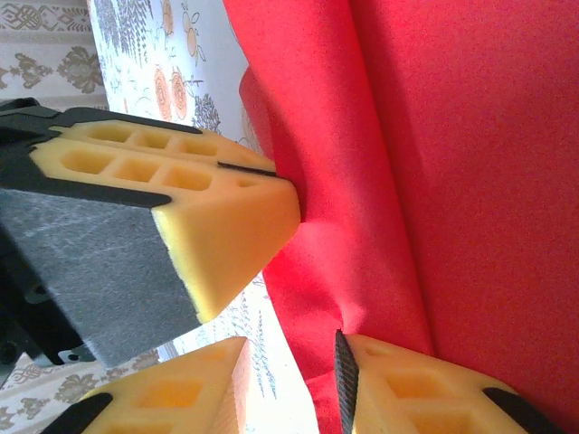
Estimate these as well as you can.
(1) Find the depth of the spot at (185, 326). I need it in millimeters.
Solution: 88mm
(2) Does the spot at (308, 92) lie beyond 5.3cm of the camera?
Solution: Yes
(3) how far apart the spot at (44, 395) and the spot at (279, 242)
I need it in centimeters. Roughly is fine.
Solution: 77cm
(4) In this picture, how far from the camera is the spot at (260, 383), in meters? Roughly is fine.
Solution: 0.19m
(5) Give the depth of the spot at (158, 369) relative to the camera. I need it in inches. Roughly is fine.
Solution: 3in
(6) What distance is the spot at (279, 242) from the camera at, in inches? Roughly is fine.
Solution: 4in
